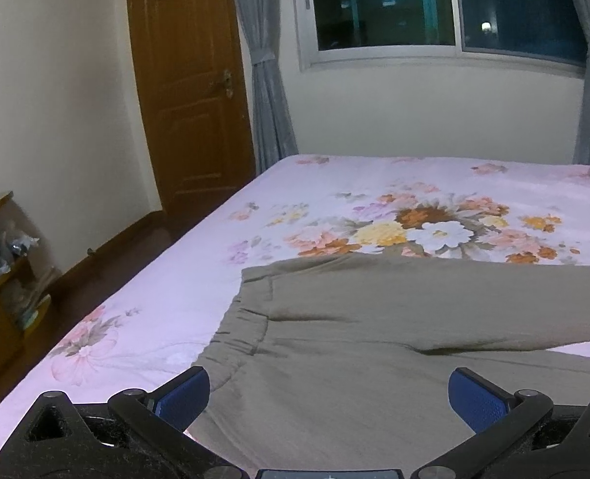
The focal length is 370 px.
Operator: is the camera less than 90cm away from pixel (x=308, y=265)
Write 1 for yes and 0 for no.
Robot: 1
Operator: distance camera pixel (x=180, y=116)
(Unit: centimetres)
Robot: Close to 230.6cm.
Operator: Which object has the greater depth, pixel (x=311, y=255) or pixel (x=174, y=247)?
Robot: Pixel (x=174, y=247).
